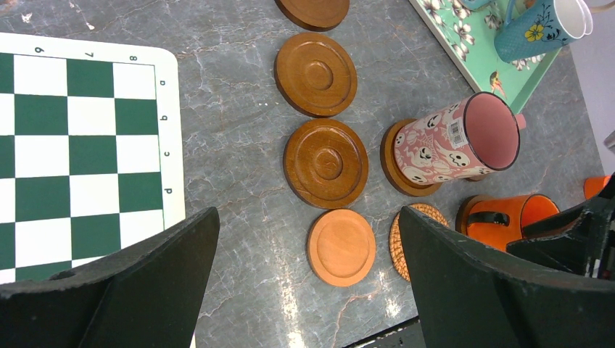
Which side of the image, right or left, is farther from the pink patterned cup?
left
If someone blew on the pink patterned cup from the side facing the middle of the photo, which way would it drift in the image, right or left?
right
